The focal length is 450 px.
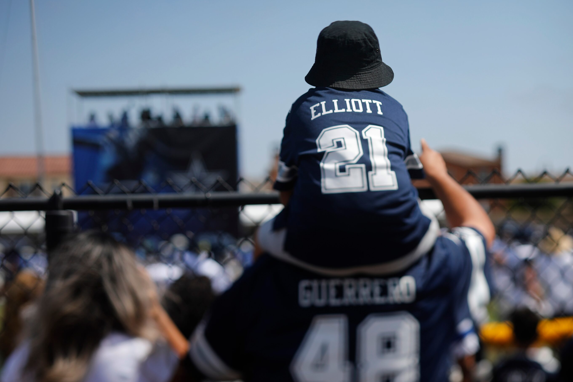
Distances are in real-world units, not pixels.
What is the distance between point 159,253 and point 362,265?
1.79 m

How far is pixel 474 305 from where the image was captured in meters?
1.37

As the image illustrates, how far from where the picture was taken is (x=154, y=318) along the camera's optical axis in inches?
60.6

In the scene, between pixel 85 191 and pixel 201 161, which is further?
pixel 201 161

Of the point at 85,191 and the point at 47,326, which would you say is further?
the point at 85,191

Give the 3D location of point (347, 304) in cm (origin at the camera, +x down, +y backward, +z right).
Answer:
(31, -122, 17)

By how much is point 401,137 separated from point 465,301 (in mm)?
533

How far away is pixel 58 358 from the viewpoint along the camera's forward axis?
1361 mm

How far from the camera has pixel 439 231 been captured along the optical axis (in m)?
1.37

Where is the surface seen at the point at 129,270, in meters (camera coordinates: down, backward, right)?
(0.27, -1.50, -0.53)

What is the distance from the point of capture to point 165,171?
10856 millimetres

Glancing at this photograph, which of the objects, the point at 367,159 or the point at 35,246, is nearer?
the point at 367,159

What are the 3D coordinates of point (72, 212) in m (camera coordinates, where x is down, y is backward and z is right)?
(0.09, -1.94, -0.93)

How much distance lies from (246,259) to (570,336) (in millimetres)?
2575

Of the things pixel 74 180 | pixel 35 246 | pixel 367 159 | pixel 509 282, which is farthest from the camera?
pixel 74 180

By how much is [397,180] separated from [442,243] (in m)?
0.26

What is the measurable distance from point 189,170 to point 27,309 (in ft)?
30.3

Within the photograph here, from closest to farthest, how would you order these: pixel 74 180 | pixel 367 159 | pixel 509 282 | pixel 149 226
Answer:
pixel 367 159, pixel 509 282, pixel 149 226, pixel 74 180

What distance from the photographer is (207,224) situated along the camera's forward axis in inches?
103

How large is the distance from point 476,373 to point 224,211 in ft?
9.80

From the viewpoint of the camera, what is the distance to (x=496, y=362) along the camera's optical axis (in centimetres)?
375

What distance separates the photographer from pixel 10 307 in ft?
8.90

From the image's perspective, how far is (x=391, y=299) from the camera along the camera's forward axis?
4.02ft
